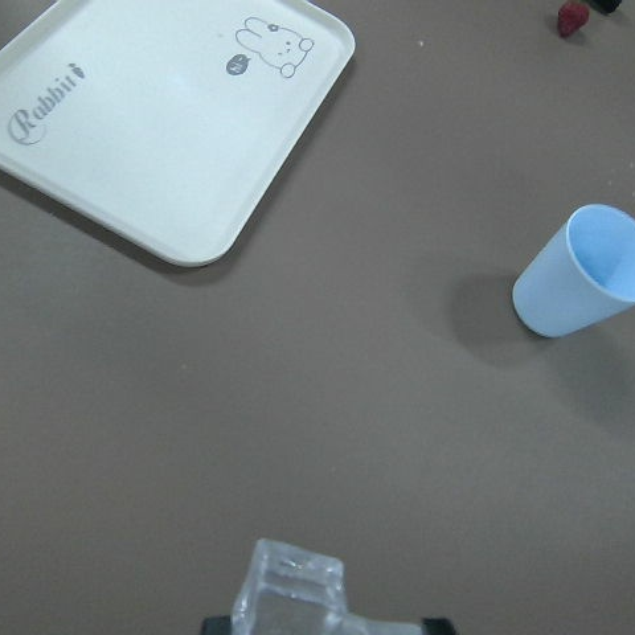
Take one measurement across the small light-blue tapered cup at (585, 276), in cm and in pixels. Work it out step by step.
Physical size ~ 6.9 cm
Edge pixels: (563, 226), (603, 317)
Size in the image = sqrt((603 - 563)**2 + (317 - 226)**2) = 99 px
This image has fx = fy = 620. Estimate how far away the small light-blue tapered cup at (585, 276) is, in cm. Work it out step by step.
Depth = focal length * physical size / size in the image = 620 * 6.9 / 99 = 43.2 cm
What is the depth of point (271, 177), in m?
0.47
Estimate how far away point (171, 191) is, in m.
0.45
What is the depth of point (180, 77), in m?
0.50
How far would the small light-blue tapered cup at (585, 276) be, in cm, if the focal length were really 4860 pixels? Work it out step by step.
Depth = focal length * physical size / size in the image = 4860 * 6.9 / 99 = 338.7 cm
